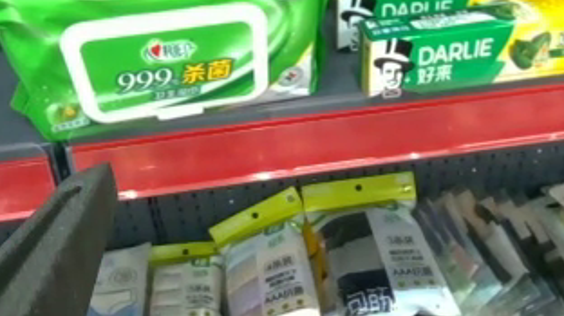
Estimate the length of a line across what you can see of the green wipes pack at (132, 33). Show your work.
True size: about 18.9 cm
Endpoints: (3, 53), (324, 5)
Apparent size = sqrt((324 - 3)^2 + (53 - 5)^2) = 325 px
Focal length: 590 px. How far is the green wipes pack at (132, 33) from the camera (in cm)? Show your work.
Depth = focal length * true size / apparent size = 590 * 18.9 / 325 = 34.3 cm
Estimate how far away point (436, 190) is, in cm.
100.4
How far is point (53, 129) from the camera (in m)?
0.382
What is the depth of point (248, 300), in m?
0.836
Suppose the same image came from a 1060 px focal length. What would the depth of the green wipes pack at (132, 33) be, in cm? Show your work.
Depth = focal length * true size / apparent size = 1060 * 18.9 / 325 = 61.6 cm
